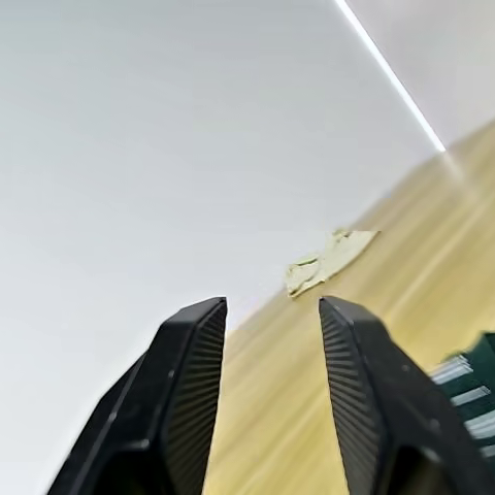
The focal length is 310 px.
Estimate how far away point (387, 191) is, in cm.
84.4
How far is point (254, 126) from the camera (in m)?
0.724
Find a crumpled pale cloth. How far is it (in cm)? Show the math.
Position in the image: (330, 261)
Endpoints: (286, 290), (364, 231)
Apparent size = sqrt((364 - 286)^2 + (290 - 231)^2) = 98 px
Actual size: about 22.2 cm
Depth = focal length * actual size / apparent size = 310 * 22.2 / 98 = 70.2 cm
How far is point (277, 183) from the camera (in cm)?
73.9
